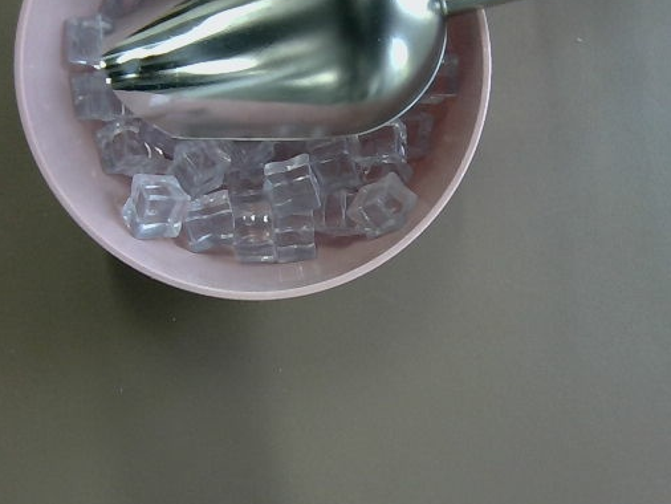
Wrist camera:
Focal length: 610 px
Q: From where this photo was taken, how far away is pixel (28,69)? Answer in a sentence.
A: I'd estimate 264 millimeters.
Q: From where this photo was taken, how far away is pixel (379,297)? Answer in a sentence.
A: I'd estimate 351 millimeters.
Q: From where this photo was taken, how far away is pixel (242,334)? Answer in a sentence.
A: I'd estimate 351 millimeters.
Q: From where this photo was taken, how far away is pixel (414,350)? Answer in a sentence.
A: I'd estimate 351 millimeters.
